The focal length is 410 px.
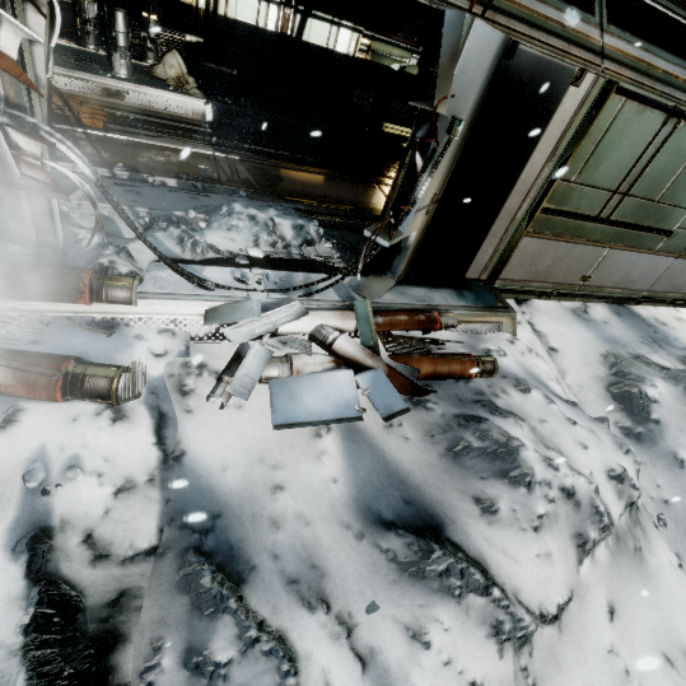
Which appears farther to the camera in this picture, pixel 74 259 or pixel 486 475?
pixel 74 259

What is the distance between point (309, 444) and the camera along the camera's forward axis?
3.55 m

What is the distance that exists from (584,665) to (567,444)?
67.8 inches

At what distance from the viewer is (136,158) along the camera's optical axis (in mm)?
6922

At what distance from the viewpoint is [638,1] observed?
220 inches

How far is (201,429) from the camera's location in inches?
133

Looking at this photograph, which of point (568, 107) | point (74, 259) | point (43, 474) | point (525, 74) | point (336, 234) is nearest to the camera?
point (43, 474)

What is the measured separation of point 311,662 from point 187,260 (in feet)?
12.3

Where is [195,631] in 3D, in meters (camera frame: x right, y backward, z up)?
(-0.85, -2.35, -1.66)

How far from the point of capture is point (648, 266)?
273 inches

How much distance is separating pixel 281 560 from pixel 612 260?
666cm

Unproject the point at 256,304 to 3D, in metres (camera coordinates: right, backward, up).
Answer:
(-0.85, -4.03, 0.38)

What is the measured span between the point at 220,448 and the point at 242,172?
6092 millimetres

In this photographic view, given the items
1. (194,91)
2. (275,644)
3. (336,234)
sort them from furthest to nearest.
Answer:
(194,91)
(336,234)
(275,644)

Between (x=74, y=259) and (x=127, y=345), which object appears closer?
(x=127, y=345)

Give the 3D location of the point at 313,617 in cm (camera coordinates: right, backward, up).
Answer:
(-18, -249, -168)

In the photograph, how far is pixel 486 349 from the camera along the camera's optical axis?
5.04 m

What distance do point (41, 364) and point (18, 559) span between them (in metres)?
1.35

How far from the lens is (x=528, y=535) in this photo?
10.6 ft

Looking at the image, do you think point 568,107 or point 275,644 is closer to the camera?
point 275,644

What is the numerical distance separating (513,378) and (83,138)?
7779mm

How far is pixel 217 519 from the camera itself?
2899 millimetres

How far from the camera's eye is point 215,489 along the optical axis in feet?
10.1
